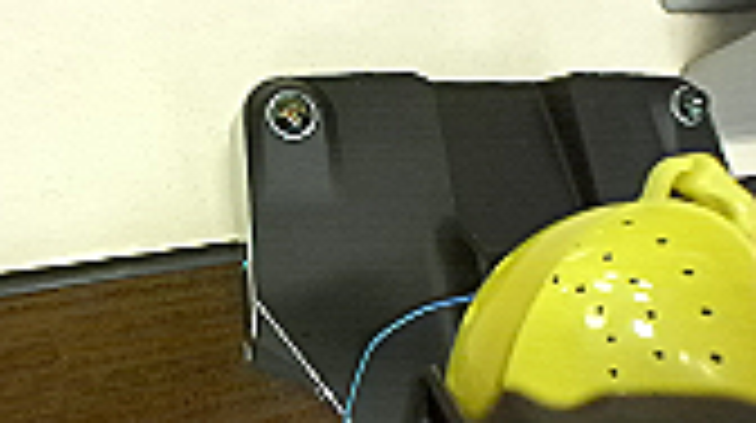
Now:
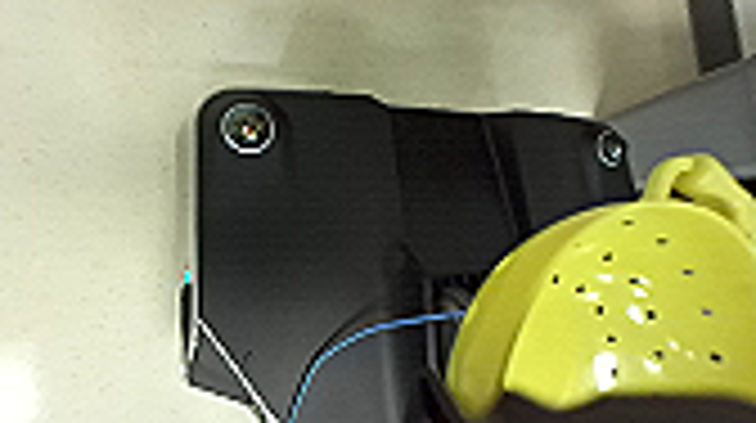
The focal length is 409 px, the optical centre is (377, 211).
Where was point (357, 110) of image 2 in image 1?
[401, 89]
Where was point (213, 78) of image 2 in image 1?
[262, 72]
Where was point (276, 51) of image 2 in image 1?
[320, 39]
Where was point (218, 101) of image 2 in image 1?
[262, 91]
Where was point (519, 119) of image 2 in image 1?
[580, 83]
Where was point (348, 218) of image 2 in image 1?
[397, 198]
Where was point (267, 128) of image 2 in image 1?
[311, 111]
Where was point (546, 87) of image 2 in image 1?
[611, 48]
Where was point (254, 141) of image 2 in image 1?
[298, 126]
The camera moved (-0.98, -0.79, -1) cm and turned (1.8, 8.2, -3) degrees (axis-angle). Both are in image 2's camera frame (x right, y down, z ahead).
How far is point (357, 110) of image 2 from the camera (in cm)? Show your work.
In image 1: (401, 89)
Lens distortion: small
Without the rotation = (401, 89) rotated by (-1.8, -8.2, 3) degrees = (348, 103)
Disparity in x = 348 - 357 = -9 px, too small to triangulate
Depth by eye ≈ 49.3 cm
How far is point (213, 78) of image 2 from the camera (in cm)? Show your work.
In image 1: (262, 72)
Lens distortion: small
Without the rotation = (262, 72) rotated by (-1.8, -8.2, 3) degrees = (205, 72)
Disparity in x = 205 - 213 = -8 px, too small to triangulate
Depth by eye ≈ 72.6 cm
